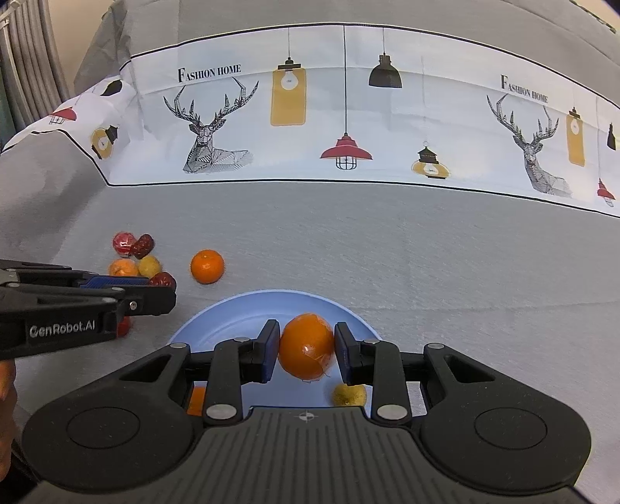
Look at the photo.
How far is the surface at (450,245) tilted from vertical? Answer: 90 deg
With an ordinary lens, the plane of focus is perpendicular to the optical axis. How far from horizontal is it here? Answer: 42 deg
